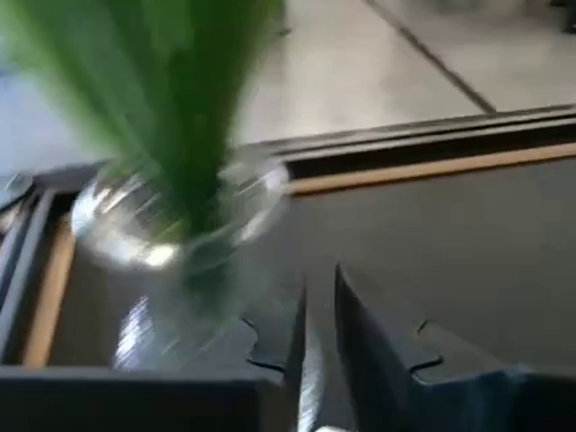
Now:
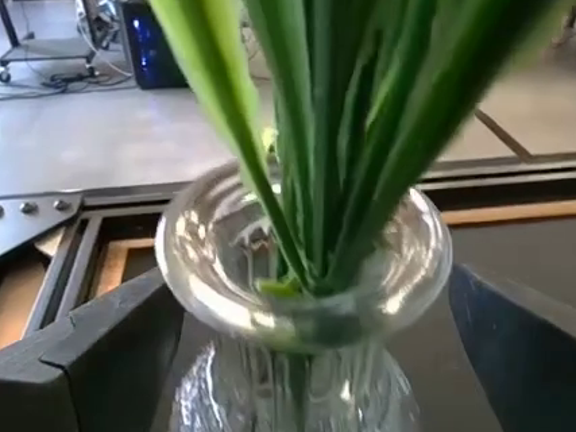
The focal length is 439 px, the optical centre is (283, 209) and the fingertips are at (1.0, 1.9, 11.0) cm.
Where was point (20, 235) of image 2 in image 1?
out of view
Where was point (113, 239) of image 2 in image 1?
[67, 210]
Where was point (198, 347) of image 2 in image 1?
[138, 298]
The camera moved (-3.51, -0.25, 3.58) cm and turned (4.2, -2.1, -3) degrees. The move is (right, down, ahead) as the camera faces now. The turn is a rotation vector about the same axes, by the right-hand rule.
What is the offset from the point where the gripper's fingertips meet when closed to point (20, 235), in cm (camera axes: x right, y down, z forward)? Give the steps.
Match in image 1: out of view, so can't triangulate
Estimated depth ≈ 25.0 cm
Right of the camera = (x − centre x) × depth ÷ focal length = (20 − 283) × 25.0 ÷ 439 = -15.0 cm
Down from the camera = (y − centre y) × depth ÷ focal length = (235 − 209) × 25.0 ÷ 439 = 1.5 cm
Offset = (right, down, depth) − fingertips = (-15.0, 1.5, 25.0) − (1.0, 1.9, 11.0) = (-16.0, -0.4, 14.0) cm
Between the fingers? no
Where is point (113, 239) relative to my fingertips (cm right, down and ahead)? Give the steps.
Match in image 1: (67, 210)
Lens distortion: small, but the parallax is too slight for a reliable depth
Estimated depth ≈ 27.3 cm
Right of the camera = (x − centre x) × depth ÷ focal length = (113 − 283) × 27.3 ÷ 439 = -10.6 cm
Down from the camera = (y − centre y) × depth ÷ focal length = (239 − 209) × 27.3 ÷ 439 = 1.9 cm
Offset = (right, down, depth) − fingertips = (-10.6, 1.9, 27.3) − (1.0, 1.9, 11.0) = (-11.6, 0.0, 16.3) cm
Between the fingers? no
